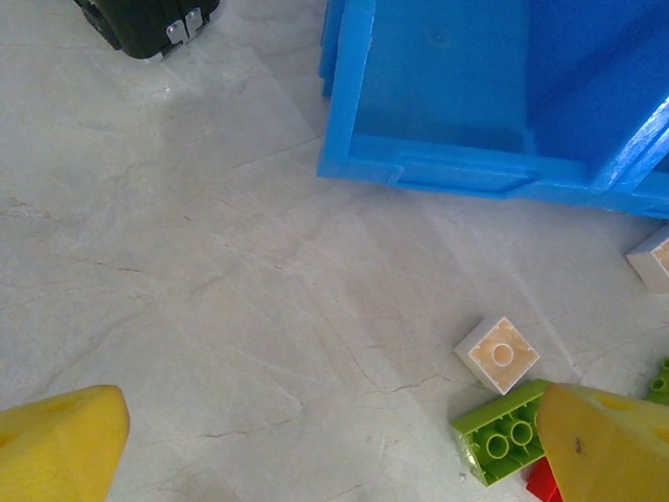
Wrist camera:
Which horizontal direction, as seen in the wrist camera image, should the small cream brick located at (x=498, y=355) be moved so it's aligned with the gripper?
Left.
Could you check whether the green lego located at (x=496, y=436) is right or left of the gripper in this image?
Right.
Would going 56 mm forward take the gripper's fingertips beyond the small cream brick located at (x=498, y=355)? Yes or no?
No.
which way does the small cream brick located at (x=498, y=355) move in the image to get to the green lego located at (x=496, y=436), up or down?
Down.
